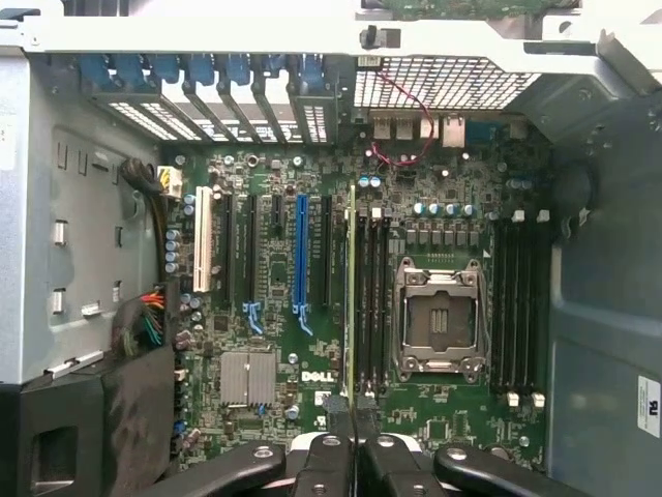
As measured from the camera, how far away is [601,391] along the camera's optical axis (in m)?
0.270

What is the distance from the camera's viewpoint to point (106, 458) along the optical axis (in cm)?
23.3

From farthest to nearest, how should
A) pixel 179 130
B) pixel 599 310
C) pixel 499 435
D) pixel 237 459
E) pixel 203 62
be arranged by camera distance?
pixel 499 435 → pixel 179 130 → pixel 599 310 → pixel 203 62 → pixel 237 459

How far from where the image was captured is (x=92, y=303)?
0.849 feet

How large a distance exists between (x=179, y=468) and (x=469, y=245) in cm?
30.8

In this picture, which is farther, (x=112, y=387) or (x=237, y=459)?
(x=112, y=387)

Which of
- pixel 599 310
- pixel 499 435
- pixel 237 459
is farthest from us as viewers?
pixel 499 435

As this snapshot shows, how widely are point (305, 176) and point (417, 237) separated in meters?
0.107

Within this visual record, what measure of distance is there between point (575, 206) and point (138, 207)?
329mm

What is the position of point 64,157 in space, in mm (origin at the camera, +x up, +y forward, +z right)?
(54, 228, -150)

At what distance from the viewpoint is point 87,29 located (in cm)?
19.5

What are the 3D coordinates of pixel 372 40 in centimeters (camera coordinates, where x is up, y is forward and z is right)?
(10.0, 19.1, 2.0)

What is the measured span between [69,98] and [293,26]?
0.139 meters

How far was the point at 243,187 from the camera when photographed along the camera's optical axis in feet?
1.132

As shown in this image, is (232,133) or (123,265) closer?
(123,265)

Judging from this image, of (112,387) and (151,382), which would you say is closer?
(112,387)

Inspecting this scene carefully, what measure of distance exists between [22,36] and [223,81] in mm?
96

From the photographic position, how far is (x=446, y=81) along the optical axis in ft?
0.838

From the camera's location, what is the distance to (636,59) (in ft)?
0.635

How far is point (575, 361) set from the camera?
0.988 feet

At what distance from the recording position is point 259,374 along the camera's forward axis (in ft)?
1.105

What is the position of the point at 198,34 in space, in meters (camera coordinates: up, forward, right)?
(0.105, 0.193, -0.063)

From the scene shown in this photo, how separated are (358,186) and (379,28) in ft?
0.520
